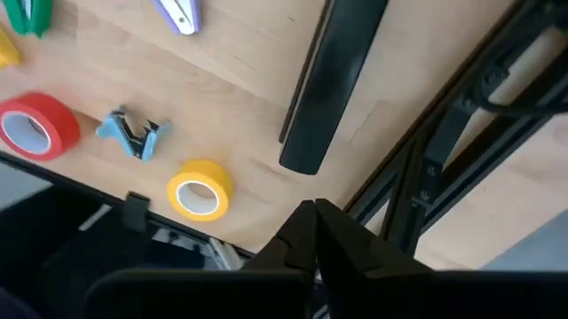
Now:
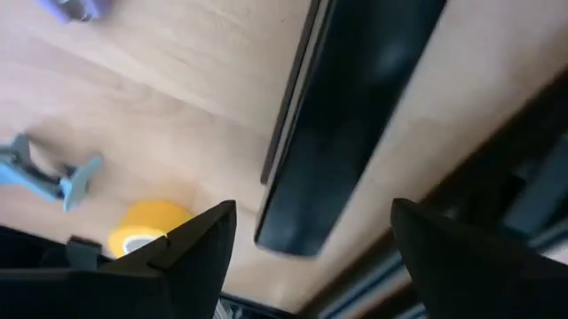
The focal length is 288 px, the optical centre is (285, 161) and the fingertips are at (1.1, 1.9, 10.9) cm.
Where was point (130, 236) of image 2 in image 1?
[186, 180]
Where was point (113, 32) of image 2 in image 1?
[199, 41]
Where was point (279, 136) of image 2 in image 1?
[294, 104]
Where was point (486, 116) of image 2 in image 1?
[417, 101]
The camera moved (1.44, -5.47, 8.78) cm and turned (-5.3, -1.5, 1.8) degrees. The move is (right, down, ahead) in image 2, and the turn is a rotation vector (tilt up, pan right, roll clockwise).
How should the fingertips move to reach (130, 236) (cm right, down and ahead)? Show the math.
Same point in image 1: (186, 180)
Lens distortion: small
Corrected for the turn = (186, 180) rotated by (5.3, 1.5, -1.8) degrees = (195, 156)
Shift in y = 156 - 236 = -80 px
Pixels from centre = 156 - 161 = -5 px
Depth = (focal length * move down - pixels from centre * move ahead) / shift = (288 * (-5.47) - (-5) * 8.78) / (-80) = (-1575.36 - (-43.9)) / (-80) = -1531.46 / (-80) = 19.1 cm
Right of the camera = (x - centre x) * depth / focal length = (130 - 285) * 19.1 / 288 = -10.3 cm
Down from the camera = (y - centre y) * depth / focal length = (236 - 161) * 19.1 / 288 = 5.0 cm
From the fingertips = (right, down, depth) - fingertips = (-10.3, 5.0, 19.1) - (1.1, 1.9, 10.9) = (-11.4, 3.1, 8.2) cm
Between the fingers? no
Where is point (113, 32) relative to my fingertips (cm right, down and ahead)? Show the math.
Same point in image 1: (199, 41)
Lens distortion: small
Corrected for the turn = (199, 41) rotated by (5.3, 1.5, -1.8) degrees = (199, 12)
Shift in x = 199 - 113 = 86 px
Pixels from centre = 199 - 285 = -86 px
Depth = (focal length * move right - pixels from centre * move ahead) / shift = (288 * 1.44 - (-86) * 8.78) / 86 = (414.72 - (-755.08)) / 86 = 1169.8 / 86 = 13.6 cm
Right of the camera = (x - centre x) * depth / focal length = (113 - 285) * 13.6 / 288 = -8.1 cm
Down from the camera = (y - centre y) * depth / focal length = (32 - 161) * 13.6 / 288 = -6.1 cm
From the fingertips = (right, down, depth) - fingertips = (-8.1, -6.1, 13.6) - (1.1, 1.9, 10.9) = (-9.2, -8.0, 2.7) cm
Between the fingers? no
